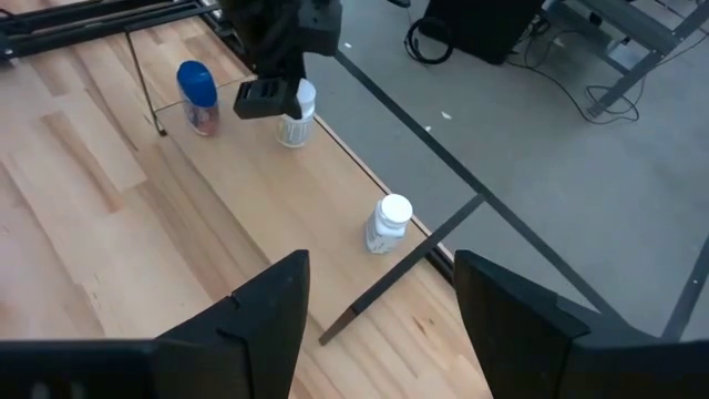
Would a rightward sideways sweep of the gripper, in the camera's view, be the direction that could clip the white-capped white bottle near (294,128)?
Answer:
No.
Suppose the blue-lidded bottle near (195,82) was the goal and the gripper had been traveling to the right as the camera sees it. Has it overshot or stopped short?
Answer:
Overshot.
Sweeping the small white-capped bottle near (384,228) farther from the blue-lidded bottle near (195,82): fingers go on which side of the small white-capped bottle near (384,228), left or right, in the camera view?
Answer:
Left.
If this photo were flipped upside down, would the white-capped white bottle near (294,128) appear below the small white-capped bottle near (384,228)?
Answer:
Yes.
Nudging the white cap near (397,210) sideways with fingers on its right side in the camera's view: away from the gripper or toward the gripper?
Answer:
Toward the gripper.
